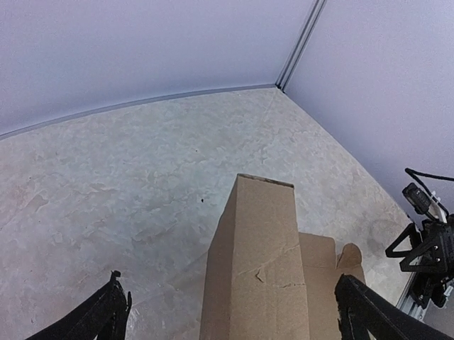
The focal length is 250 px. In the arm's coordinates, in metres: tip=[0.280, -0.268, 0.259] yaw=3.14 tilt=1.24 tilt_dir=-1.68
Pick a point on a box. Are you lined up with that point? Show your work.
Box: pixel (272, 278)
Going straight down, the gripper lands: below the image
Offset right in the image ≈ 0.055 m
Offset up in the image ≈ 0.036 m
Image right, in the arm's axes = (cos(yaw), sin(yaw)) = (cos(3.14), sin(3.14)) = (-1.000, 0.002)
Image up, in the arm's axes = (-sin(yaw), cos(yaw)) = (-0.002, -1.000)
Move = offset right × image right + offset up × image up = 0.055 × (-1.000, 0.002) + 0.036 × (-0.002, -1.000) = (-0.055, -0.036) m
New position = tip + move = (0.280, -0.268) + (-0.055, -0.036) = (0.225, -0.304) m
Distance to move = √((-0.055)² + (-0.036)²) = 0.066 m
Lined up (within 0.02 m)? 0.066 ≥ 0.02, so no
